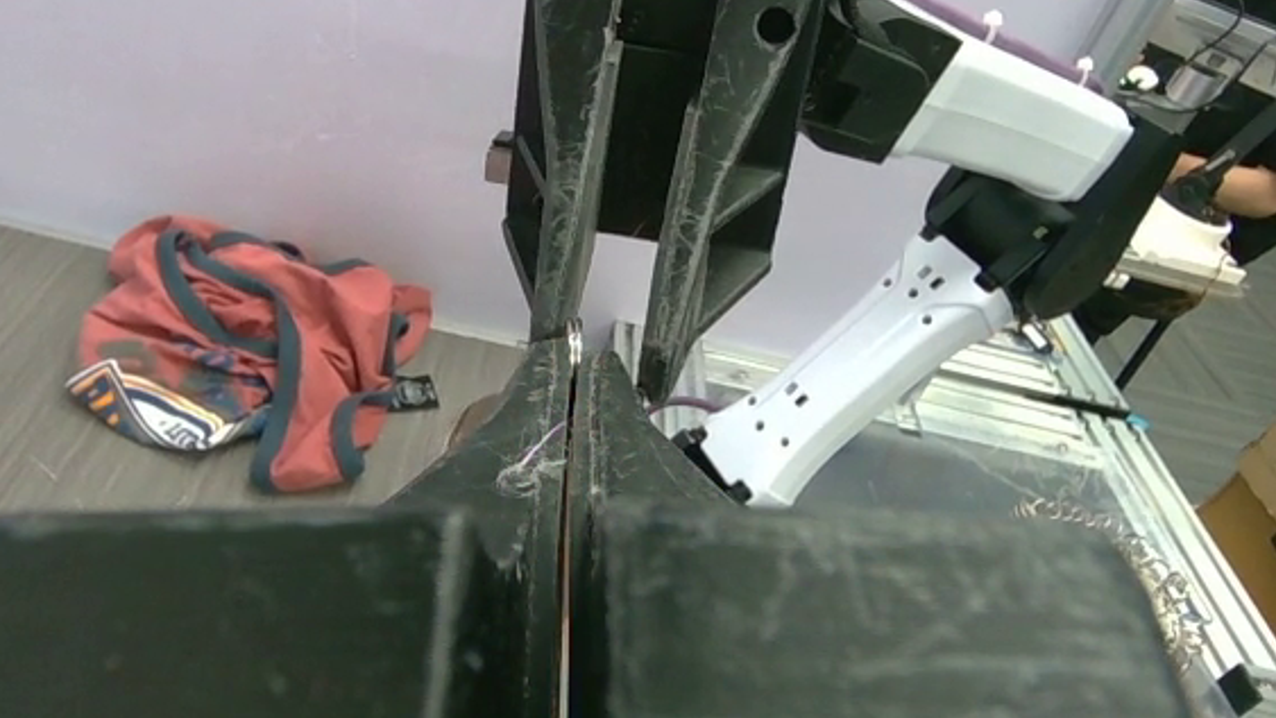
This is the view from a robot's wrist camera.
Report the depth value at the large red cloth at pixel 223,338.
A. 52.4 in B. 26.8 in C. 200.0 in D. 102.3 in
B
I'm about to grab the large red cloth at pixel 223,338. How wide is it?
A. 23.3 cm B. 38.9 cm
A
